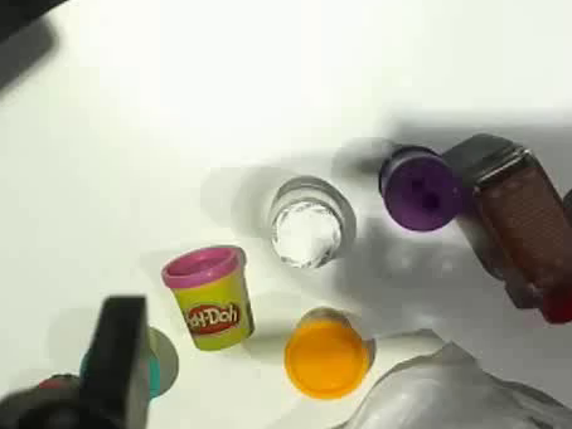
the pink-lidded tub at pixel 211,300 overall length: 66 millimeters.
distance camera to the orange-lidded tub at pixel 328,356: 560 millimeters.
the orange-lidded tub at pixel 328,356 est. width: 52 millimeters.
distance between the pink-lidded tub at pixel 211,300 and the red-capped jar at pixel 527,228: 195 millimeters.
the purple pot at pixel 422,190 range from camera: 538 millimeters.
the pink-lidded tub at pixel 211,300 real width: 46 millimeters.
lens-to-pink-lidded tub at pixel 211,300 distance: 578 millimeters.
